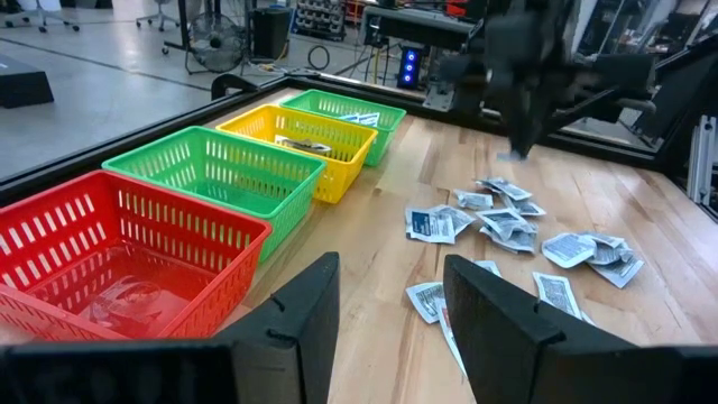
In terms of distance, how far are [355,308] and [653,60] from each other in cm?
30.7

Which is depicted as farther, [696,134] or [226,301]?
[696,134]

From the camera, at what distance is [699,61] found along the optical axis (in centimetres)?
61.3

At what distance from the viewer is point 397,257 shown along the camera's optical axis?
334 millimetres

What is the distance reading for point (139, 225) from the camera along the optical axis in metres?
0.287

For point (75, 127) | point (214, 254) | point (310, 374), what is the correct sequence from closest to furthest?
point (310, 374)
point (214, 254)
point (75, 127)

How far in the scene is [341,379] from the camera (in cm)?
22.5

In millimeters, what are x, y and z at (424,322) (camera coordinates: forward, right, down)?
(272, 47, 88)

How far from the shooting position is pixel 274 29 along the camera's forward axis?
13.648 ft

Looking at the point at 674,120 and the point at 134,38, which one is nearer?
the point at 674,120

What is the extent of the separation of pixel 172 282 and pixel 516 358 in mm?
266

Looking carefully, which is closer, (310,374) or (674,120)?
(310,374)

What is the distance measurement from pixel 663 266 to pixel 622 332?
0.154 m

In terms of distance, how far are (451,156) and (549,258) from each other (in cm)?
24.5

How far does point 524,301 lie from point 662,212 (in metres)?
0.591

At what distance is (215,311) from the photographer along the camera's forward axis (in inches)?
8.81

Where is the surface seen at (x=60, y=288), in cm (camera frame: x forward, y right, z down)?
(24.7, -20.7, 5.7)

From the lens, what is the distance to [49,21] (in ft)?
15.250

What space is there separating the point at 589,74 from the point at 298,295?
1.142 feet

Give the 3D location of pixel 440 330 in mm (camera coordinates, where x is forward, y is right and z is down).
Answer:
(267, 58, 92)

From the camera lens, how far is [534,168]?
58.3 cm

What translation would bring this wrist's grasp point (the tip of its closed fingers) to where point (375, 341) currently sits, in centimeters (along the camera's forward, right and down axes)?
(14.3, -0.1, 7.6)

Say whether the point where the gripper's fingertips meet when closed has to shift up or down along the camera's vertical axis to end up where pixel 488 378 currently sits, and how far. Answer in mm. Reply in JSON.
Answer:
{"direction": "down", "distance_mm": 18}

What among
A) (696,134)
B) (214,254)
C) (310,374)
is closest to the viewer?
(310,374)

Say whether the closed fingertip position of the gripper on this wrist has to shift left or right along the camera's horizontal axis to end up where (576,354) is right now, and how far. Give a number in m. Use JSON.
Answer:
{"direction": "right", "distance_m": 0.021}

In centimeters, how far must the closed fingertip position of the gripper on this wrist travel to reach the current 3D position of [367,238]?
24.2

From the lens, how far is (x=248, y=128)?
17.42 inches
